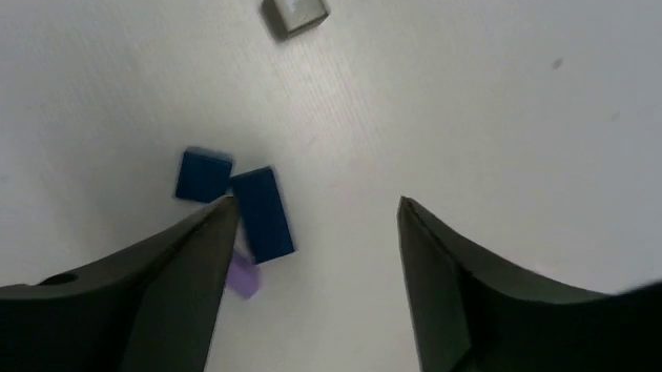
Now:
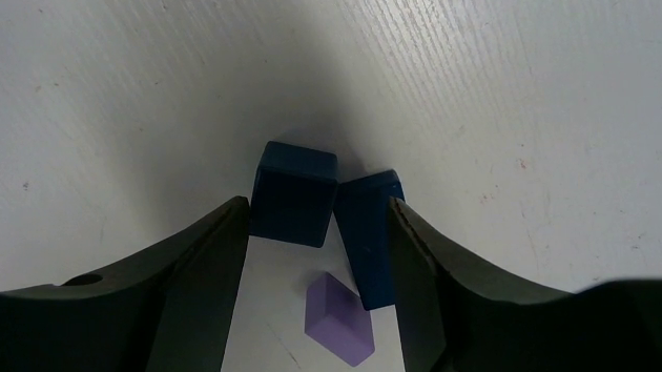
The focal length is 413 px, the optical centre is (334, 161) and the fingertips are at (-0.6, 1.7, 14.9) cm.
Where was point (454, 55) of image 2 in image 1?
[305, 94]
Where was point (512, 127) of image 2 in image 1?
[345, 138]
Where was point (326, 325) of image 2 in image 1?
[234, 273]
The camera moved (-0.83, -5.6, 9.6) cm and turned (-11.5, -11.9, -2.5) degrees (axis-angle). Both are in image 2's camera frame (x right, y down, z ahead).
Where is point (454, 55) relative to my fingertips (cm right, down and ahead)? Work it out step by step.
Same point in image 1: (305, 94)
Lens distortion: small
With the camera's turn undone = (305, 94) rotated by (11.5, 11.9, 2.5) degrees = (397, 4)
Parallax in x = 397 - 454 = -57 px
Pixels from centre = 397 - 334 = 63 px
Depth = (focal length · move right - pixels from centre · move ahead) / parallax = (413 · (-0.83) - 63 · 9.6) / (-57) = (-342.79 - 604.8) / (-57) = -947.59 / (-57) = 16.6 cm
Right of the camera = (x - centre x) · depth / focal length = (454 - 334) · 16.6 / 413 = 4.8 cm
Down from the camera = (y - centre y) · depth / focal length = (55 - 161) · 16.6 / 413 = -4.3 cm
From the fingertips = (right, down, depth) - fingertips = (4.8, -4.3, 16.6) - (-0.6, 1.7, 14.9) = (5.4, -6.0, 1.7) cm
Is that point where the fingertips would close? no
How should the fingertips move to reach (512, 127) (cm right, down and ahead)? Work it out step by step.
Same point in image 1: (345, 138)
Lens distortion: small
With the camera's turn undone = (345, 138) rotated by (11.5, 11.9, 2.5) degrees = (438, 53)
Parallax in x = 438 - 512 = -74 px
Pixels from centre = 438 - 334 = 104 px
Depth = (focal length · move right - pixels from centre · move ahead) / parallax = (413 · (-0.83) - 104 · 9.6) / (-74) = (-342.79 - 998.4) / (-74) = -1341.19 / (-74) = 18.1 cm
Right of the camera = (x - centre x) · depth / focal length = (512 - 334) · 18.1 / 413 = 7.8 cm
Down from the camera = (y - centre y) · depth / focal length = (127 - 161) · 18.1 / 413 = -1.5 cm
From the fingertips = (right, down, depth) - fingertips = (7.8, -1.5, 18.1) - (-0.6, 1.7, 14.9) = (8.4, -3.2, 3.2) cm
Is that point where the fingertips would close? no
